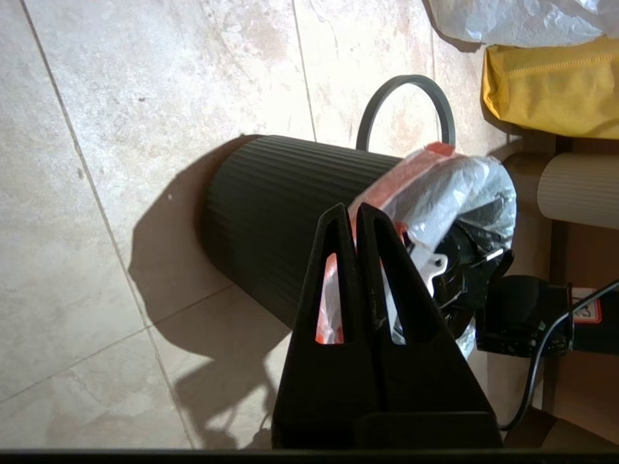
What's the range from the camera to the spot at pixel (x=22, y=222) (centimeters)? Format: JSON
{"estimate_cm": 41.0}

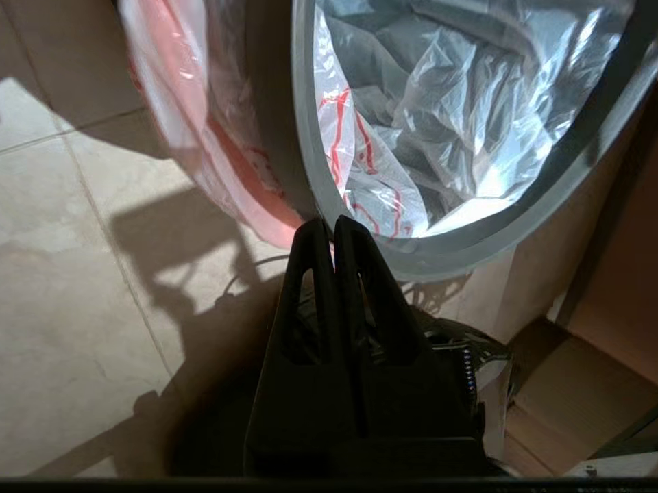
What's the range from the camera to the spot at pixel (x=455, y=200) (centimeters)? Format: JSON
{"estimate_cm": 25.0}

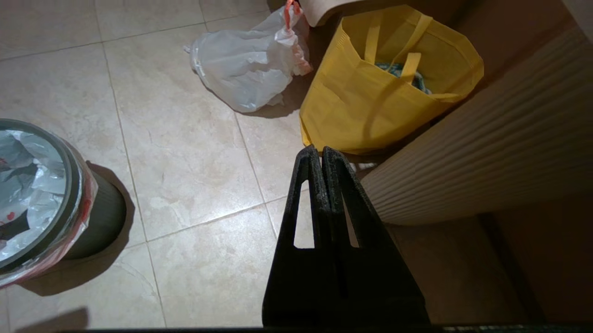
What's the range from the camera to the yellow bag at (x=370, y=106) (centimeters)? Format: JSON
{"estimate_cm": 58.0}

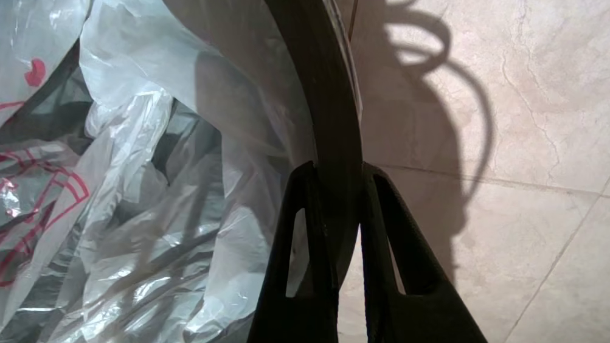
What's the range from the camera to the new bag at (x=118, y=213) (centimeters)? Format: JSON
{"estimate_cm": 21.5}

